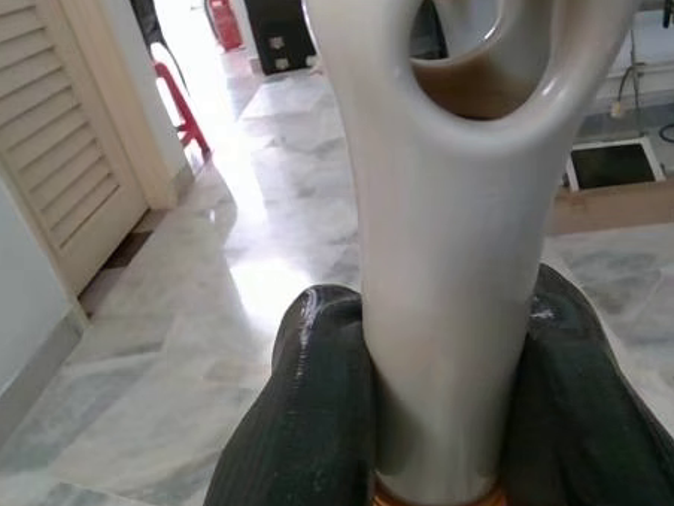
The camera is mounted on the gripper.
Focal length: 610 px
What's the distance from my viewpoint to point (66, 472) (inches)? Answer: 46.1 inches
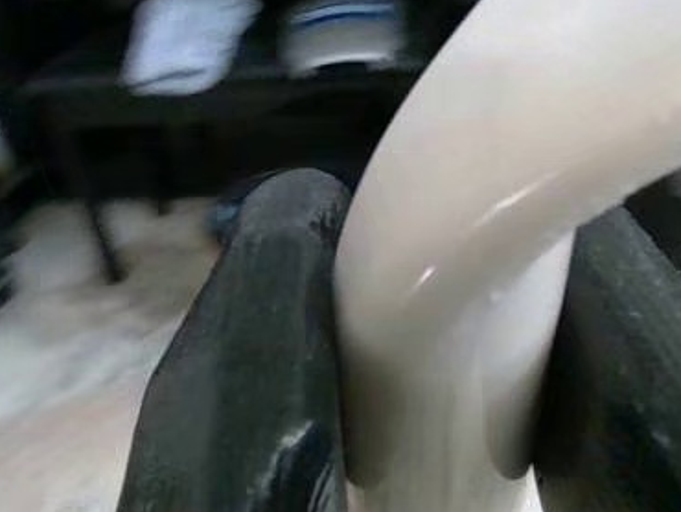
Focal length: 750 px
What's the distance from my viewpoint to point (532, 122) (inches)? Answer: 3.6 inches
